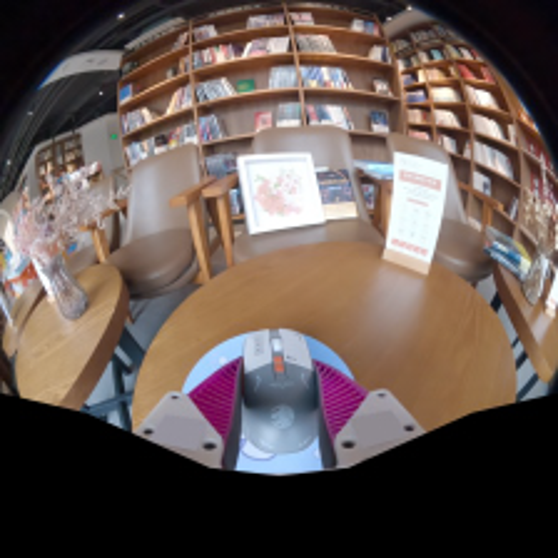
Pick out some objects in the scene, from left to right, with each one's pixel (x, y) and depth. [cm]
- brown leather chair: [163, 247], 77.7 cm
- blue round mouse pad: [252, 459], 15.5 cm
- book: [262, 120], 153.3 cm
- white framed picture: [277, 190], 75.1 cm
- brown leather chair: [327, 145], 81.2 cm
- book: [335, 188], 80.8 cm
- book: [379, 120], 134.9 cm
- white sign stand: [419, 185], 29.7 cm

